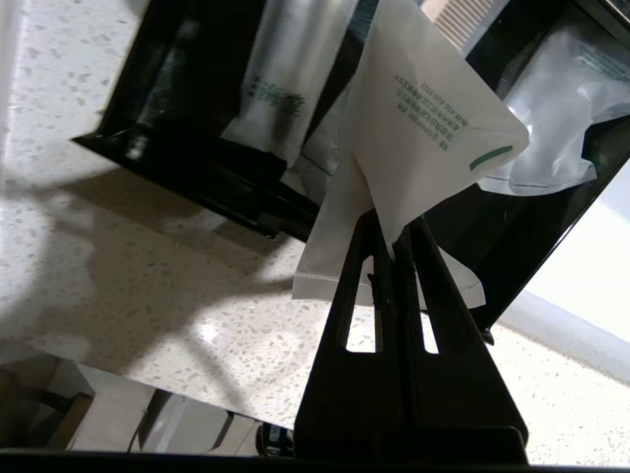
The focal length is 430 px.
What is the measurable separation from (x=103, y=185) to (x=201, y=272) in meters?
0.065

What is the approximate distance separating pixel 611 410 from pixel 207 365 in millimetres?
307

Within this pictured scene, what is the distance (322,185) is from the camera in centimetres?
21.6

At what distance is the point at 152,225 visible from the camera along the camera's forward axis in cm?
22.9

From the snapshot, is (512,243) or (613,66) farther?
(512,243)

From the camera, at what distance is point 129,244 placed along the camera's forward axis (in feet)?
0.760

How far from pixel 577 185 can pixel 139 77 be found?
8.05 inches

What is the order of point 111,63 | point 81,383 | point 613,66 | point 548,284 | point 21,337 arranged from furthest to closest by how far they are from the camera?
1. point 81,383
2. point 548,284
3. point 21,337
4. point 111,63
5. point 613,66

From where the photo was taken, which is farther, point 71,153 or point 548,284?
point 548,284

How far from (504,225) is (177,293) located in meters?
0.187

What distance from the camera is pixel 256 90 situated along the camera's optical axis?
0.613 ft

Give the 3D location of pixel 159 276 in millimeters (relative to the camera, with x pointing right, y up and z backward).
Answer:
(-84, -22, -239)

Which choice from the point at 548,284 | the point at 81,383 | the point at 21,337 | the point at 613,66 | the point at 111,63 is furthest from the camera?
the point at 81,383

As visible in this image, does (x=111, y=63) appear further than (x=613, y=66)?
Yes

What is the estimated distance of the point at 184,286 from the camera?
0.795 ft

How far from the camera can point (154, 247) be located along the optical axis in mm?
233

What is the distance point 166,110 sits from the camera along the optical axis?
202 millimetres

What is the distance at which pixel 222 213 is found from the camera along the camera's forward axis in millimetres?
180

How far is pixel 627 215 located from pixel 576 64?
30.9 cm

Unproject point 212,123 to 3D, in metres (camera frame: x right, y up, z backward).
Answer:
(-0.047, 0.053, -0.205)

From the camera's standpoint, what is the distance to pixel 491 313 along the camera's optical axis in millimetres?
215

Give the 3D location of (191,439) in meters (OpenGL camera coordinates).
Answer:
(-0.296, -0.494, -1.056)

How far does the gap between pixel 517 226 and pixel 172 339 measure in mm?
206
